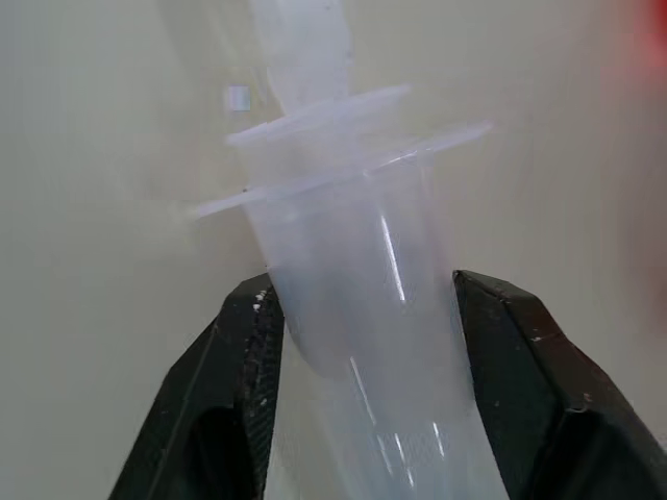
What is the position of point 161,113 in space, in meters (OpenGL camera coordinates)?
(-0.040, 0.032, -0.095)

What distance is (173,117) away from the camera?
0.312ft

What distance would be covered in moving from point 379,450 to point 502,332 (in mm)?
44

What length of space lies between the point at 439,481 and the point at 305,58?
103 millimetres

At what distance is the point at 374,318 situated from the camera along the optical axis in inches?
3.55

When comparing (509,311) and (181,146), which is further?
(181,146)

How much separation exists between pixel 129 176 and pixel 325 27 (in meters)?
0.057

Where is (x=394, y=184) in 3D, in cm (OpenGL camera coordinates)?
(1.3, 1.5, -9.0)

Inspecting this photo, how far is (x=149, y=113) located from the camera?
94 mm

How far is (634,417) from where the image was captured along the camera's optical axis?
5.9 cm

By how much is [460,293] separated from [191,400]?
0.182 feet

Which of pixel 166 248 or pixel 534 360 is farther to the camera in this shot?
pixel 166 248

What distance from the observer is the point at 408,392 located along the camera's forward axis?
93 millimetres

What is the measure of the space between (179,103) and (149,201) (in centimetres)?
2.4

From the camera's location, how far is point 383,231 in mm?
89

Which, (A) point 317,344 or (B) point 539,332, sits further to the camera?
(A) point 317,344

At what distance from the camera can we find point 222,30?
0.310ft

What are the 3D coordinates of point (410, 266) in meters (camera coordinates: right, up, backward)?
(0.017, -0.003, -0.091)

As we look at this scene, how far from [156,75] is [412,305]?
0.256ft

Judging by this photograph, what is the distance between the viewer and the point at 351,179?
8.9 cm

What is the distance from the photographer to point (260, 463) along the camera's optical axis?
68 mm
